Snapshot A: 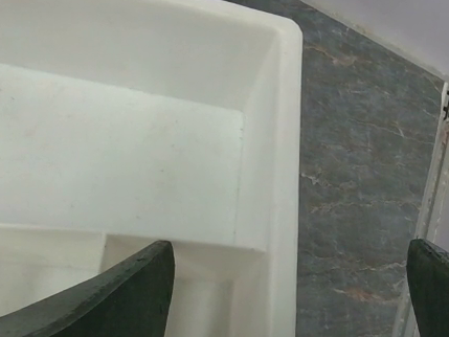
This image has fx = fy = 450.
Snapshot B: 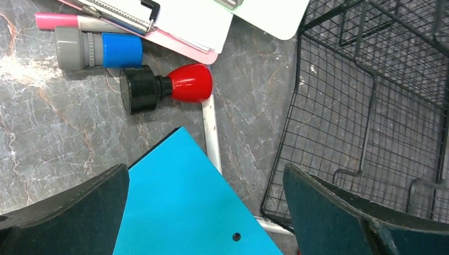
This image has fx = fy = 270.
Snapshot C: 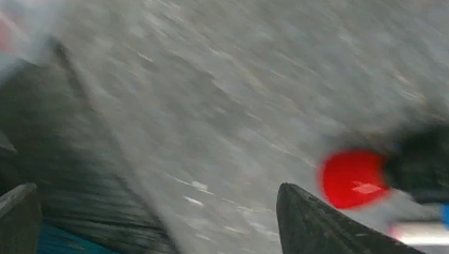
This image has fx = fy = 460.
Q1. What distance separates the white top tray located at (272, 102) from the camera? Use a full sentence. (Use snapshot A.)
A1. The white top tray located at (272, 102) appears at a camera distance of 185 millimetres.

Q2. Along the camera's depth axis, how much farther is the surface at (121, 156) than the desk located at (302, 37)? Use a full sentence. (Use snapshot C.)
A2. The depth gap between the desk located at (302, 37) and the farther surface at (121, 156) is 157 millimetres.

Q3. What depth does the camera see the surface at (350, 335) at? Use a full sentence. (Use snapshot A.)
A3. By my estimate, the surface at (350, 335) is 402 millimetres from the camera.

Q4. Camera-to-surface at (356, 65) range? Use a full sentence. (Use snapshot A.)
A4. Measured from the camera, the surface at (356, 65) is 540 millimetres away.

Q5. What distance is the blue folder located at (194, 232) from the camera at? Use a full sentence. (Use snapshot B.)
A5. From the lens, the blue folder located at (194, 232) is about 233 millimetres away.

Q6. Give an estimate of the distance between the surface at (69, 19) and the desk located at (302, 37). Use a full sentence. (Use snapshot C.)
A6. The surface at (69, 19) and the desk located at (302, 37) are 189 millimetres apart.

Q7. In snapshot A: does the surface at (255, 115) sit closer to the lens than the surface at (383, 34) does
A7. yes

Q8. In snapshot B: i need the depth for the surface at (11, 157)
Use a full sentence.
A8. The surface at (11, 157) appears at a camera distance of 200 millimetres.

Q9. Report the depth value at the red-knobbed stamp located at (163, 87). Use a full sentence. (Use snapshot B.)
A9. Looking through the camera, the red-knobbed stamp located at (163, 87) is about 227 millimetres away.

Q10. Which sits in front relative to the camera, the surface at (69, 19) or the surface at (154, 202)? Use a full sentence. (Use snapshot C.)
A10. The surface at (69, 19) and the surface at (154, 202) differ in depth, and the closer of them is the surface at (69, 19).

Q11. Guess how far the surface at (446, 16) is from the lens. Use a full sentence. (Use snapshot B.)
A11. Relative to the camera, the surface at (446, 16) sits at a depth of 465 millimetres.

